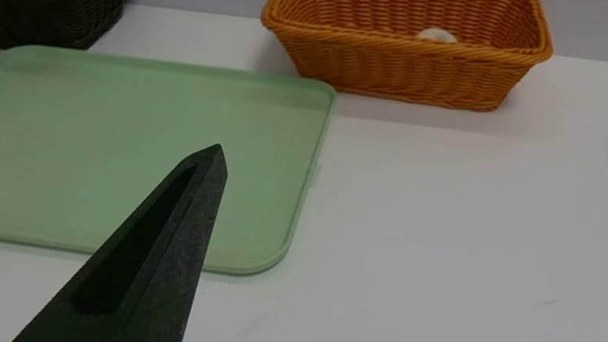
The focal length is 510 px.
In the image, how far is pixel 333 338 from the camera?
333mm

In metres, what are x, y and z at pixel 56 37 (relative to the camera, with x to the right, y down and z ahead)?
(-0.271, -0.149, 0.606)

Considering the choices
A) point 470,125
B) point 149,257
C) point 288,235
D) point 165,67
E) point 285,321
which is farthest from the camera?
point 165,67

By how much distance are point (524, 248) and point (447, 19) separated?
0.34 m

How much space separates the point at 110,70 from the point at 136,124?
0.370 ft

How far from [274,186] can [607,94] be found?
41.4cm

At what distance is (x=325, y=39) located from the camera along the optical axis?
1.596 feet

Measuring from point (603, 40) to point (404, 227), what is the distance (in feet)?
1.39

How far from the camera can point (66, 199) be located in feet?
1.43

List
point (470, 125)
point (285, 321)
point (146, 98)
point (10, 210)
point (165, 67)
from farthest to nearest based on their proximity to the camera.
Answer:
point (165, 67) → point (146, 98) → point (470, 125) → point (10, 210) → point (285, 321)

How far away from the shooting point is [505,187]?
44.1 centimetres

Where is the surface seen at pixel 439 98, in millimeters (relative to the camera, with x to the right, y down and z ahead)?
(146, -78, 530)

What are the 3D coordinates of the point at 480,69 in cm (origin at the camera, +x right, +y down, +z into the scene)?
(17.3, -9.9, 47.7)

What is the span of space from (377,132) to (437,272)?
17.8 centimetres

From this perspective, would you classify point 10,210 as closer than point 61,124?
Yes

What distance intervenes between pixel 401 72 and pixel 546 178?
0.583ft

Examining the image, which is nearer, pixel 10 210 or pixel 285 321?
pixel 285 321

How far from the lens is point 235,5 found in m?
0.70

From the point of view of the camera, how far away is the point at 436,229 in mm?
404

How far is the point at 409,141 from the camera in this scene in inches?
19.41

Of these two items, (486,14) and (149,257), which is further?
(486,14)

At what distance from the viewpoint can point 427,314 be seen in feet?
1.13

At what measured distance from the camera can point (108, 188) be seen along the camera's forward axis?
1.462 feet
